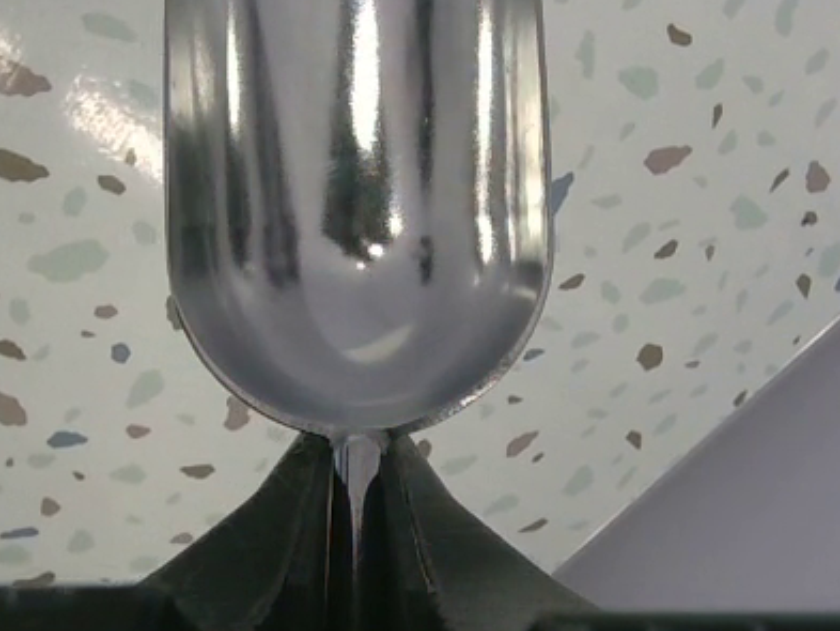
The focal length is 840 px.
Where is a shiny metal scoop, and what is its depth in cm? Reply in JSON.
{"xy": [358, 161], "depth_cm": 12.2}
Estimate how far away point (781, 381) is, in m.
0.486
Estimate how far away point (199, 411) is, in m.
0.368
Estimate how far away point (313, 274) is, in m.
0.122
